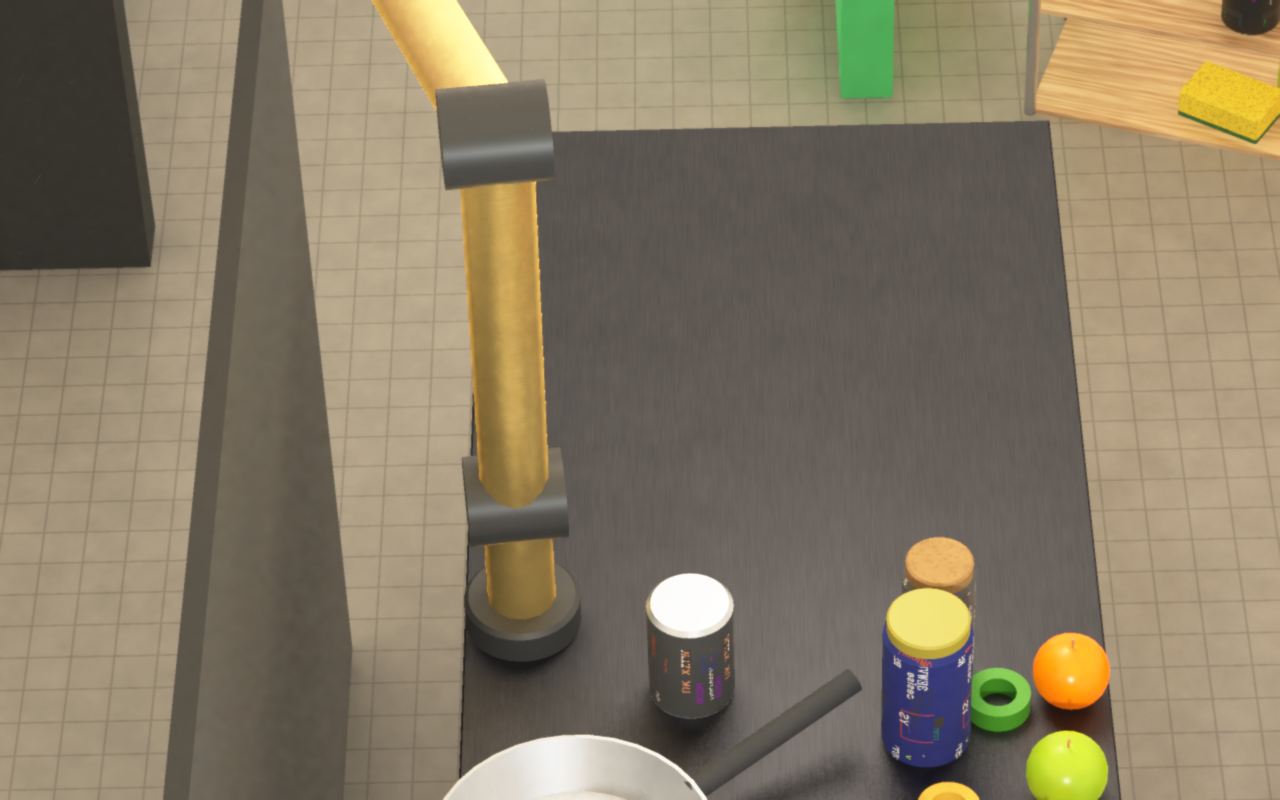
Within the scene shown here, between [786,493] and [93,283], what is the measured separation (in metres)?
1.581

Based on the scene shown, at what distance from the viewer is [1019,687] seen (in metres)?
3.763

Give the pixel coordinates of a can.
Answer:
(690, 645)

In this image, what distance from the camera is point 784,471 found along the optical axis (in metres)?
3.985

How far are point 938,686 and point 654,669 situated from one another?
25.6cm

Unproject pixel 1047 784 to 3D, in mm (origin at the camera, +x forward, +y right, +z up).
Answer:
(3650, 338, -319)

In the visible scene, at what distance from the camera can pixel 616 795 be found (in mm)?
3707

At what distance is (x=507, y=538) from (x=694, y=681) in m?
0.200

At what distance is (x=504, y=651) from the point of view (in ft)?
12.518

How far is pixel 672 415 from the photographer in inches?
159.08

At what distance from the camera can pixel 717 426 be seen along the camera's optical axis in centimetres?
402.9

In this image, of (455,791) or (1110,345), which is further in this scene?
(1110,345)

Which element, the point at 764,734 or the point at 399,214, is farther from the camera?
the point at 399,214

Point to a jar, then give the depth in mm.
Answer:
[927,678], 3641 mm

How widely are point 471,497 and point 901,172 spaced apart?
0.753 meters

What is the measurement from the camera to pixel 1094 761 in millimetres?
3653

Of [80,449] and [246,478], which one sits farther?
[80,449]

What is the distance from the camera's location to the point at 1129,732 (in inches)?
187.08

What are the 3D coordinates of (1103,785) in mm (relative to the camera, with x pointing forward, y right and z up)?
(3662, 386, -321)
